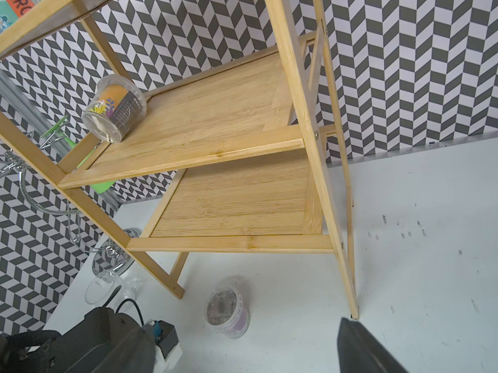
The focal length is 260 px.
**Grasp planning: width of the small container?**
3.5 inches

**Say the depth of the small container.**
13.9 inches

